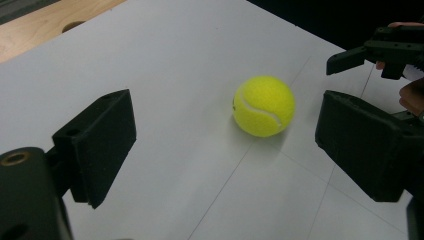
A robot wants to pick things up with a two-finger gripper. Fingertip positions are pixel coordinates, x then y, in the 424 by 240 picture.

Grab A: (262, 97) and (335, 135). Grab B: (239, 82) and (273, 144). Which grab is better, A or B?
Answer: B

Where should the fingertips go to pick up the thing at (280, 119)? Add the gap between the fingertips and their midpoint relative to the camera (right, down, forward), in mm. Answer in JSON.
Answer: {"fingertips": [[225, 91], [297, 130]], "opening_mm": 87, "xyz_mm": [53, -11, 236]}

